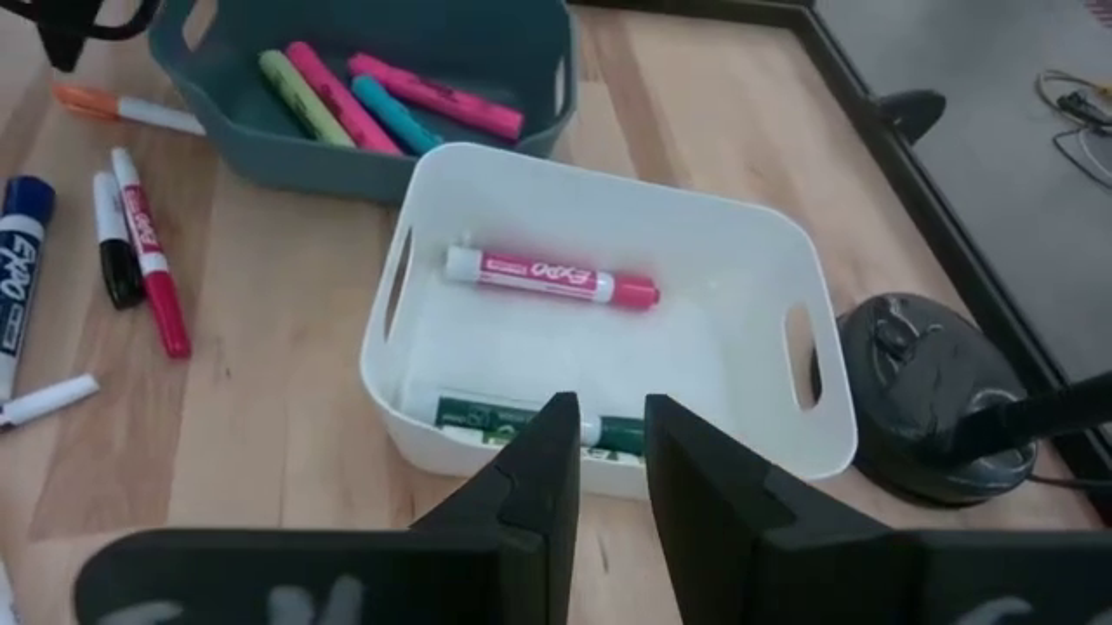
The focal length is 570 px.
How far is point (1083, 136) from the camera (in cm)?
249.0
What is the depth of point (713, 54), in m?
0.501
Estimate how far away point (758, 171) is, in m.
0.431
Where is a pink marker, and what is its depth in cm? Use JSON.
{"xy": [555, 276], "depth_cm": 30.8}
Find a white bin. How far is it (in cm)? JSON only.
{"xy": [607, 330], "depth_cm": 31.9}
